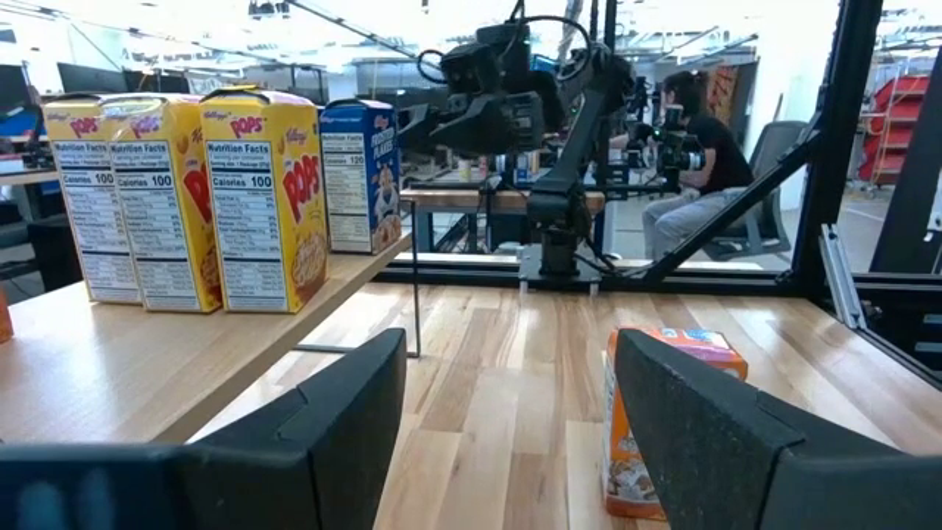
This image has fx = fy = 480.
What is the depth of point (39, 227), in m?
2.806
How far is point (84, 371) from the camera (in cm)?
22.2
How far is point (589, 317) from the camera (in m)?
0.649
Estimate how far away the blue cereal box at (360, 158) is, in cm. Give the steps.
True size ~ 12.2 cm
Opposite edges: (357, 100), (367, 252)
Size in the image = sqrt((367 - 357)**2 + (252 - 100)**2) = 152 px
Distance from the camera = focal length * true size / size in the image = 480 * 12.2 / 152 = 38.5 cm
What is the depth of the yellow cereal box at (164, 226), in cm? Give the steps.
True size ~ 12.1 cm
Opposite edges: (149, 95), (175, 310)
Size in the image = sqrt((175 - 149)**2 + (310 - 95)**2) = 217 px
Distance from the camera = focal length * true size / size in the image = 480 * 12.1 / 217 = 26.8 cm
